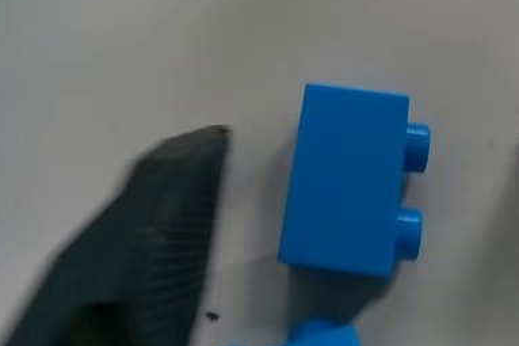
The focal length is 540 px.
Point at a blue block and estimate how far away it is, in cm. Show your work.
Location: (348, 223)
Endpoints: (346, 272), (370, 91)
Apparent span = √((370 - 346)² + (272 - 91)²) = 183 px
Real span ≈ 3.2 cm
Depth = focal length · real span / apparent span = 540 · 3.2 / 183 = 9.4 cm
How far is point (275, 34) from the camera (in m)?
0.117
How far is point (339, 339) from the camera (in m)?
0.089
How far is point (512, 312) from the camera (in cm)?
9.4
